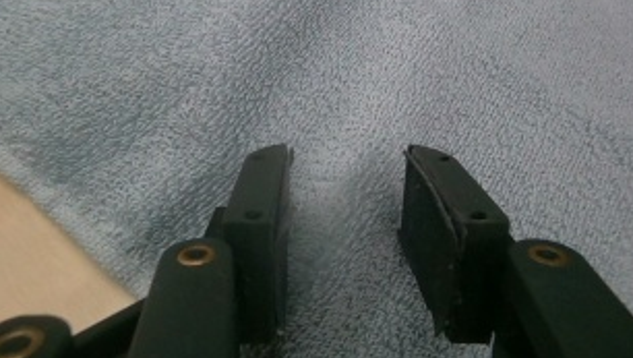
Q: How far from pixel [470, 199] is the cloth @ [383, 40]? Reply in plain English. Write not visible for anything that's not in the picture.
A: approx 99 mm
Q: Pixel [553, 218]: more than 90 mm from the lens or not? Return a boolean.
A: True
